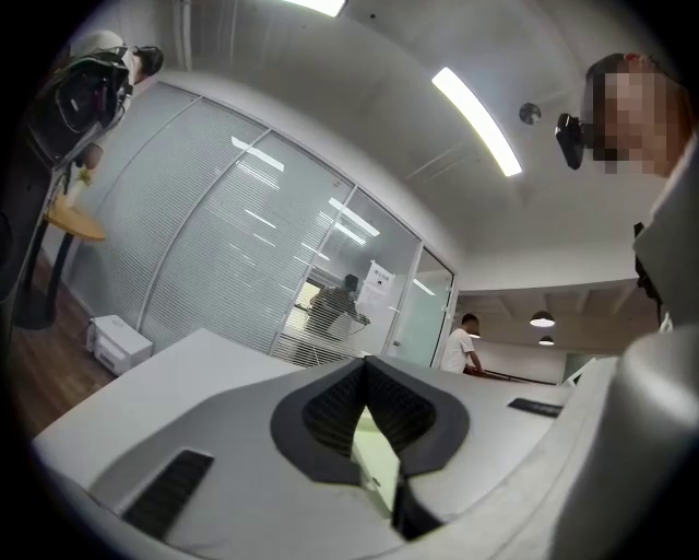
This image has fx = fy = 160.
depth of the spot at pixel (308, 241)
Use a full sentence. The range from the camera to the spot at pixel (308, 241) is 1.352 m.
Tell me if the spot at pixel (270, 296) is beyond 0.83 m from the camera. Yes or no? yes
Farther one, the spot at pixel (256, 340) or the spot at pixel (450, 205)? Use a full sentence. From the camera's viewpoint, the farther of the spot at pixel (256, 340) and the spot at pixel (450, 205) is the spot at pixel (450, 205).
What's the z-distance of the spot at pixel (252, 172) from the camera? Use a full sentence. Measured from the camera, the spot at pixel (252, 172) is 1.136 m away.
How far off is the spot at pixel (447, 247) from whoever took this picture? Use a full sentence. The spot at pixel (447, 247) lies at roughly 2.275 m from the camera.
